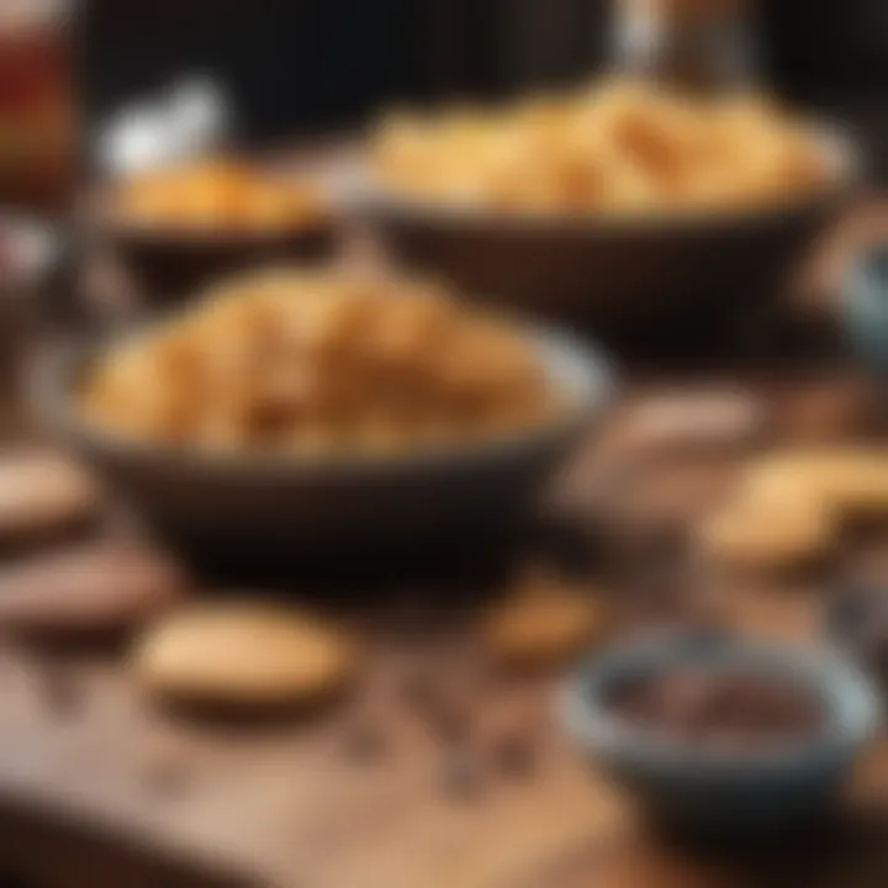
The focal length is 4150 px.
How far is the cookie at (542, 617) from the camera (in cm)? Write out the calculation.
Edges: (482, 622), (602, 622)
Actual size ~ 3.5 cm
Apparent size = 602 - 482 = 120 px
Depth = focal length * actual size / apparent size = 4150 * 3.5 / 120 = 121.0 cm
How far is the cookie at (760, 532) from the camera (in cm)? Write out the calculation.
Edges: (697, 538), (839, 528)
Actual size ~ 4.4 cm
Apparent size = sqrt((839 - 697)**2 + (538 - 528)**2) = 142 px
Depth = focal length * actual size / apparent size = 4150 * 4.4 / 142 = 128.6 cm
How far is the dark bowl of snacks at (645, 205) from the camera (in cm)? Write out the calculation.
Edges: (365, 149), (837, 212)
Actual size ~ 17.2 cm
Apparent size = sqrt((837 - 365)**2 + (212 - 149)**2) = 476 px
Depth = focal length * actual size / apparent size = 4150 * 17.2 / 476 = 150.0 cm
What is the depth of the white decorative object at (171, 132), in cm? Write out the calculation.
Edges: (93, 144), (232, 107)
Actual size ~ 6.3 cm
Apparent size = sqrt((232 - 93)**2 + (144 - 107)**2) = 144 px
Depth = focal length * actual size / apparent size = 4150 * 6.3 / 144 = 181.6 cm
